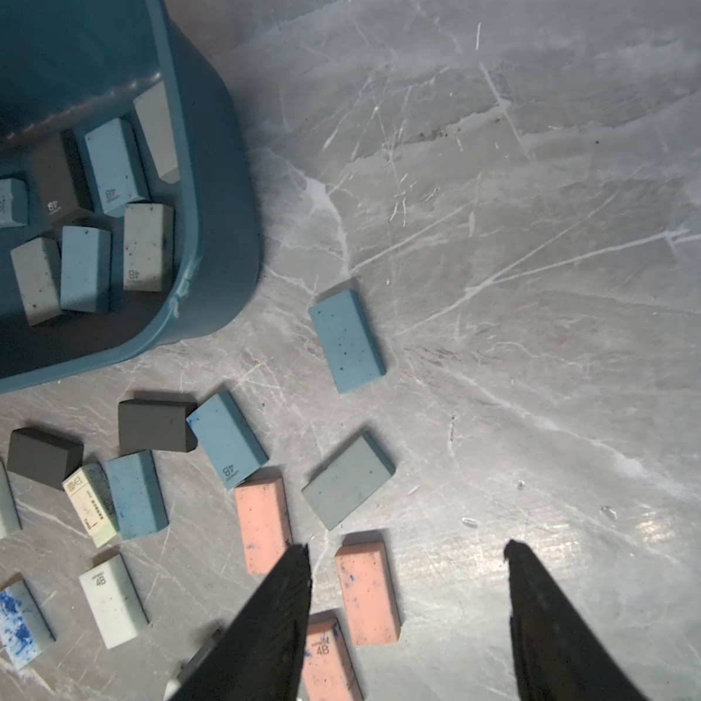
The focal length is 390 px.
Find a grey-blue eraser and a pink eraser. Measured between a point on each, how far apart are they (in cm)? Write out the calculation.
Grey-blue eraser: at (353, 356), depth ≈ 19.7 cm
Pink eraser: at (360, 561), depth ≈ 19.8 cm
Gap across the image ≈ 9.6 cm
Depth gap = 19.8 − 19.7 = 0.1 cm
Straight-line distance = √(gap across the image² + depth gap²) = √(9.6² + 0.1²) = 9.6 cm
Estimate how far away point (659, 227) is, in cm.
17.7
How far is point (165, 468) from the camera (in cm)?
23.2
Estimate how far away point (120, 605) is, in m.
0.229
